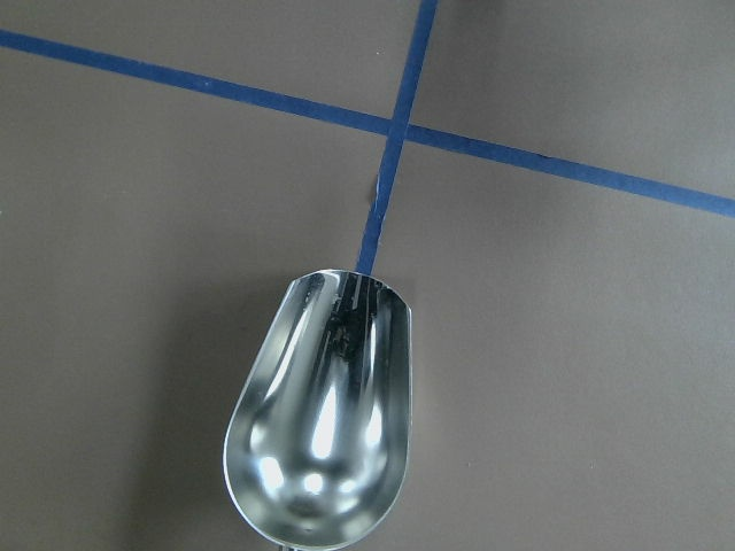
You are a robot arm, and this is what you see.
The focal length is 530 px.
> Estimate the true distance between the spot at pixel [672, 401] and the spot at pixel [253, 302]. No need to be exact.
Roughly 258 mm in a straight line.
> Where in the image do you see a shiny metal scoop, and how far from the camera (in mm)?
[316, 426], 293 mm
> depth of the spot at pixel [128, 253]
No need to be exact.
The spot at pixel [128, 253] sits about 322 mm away.
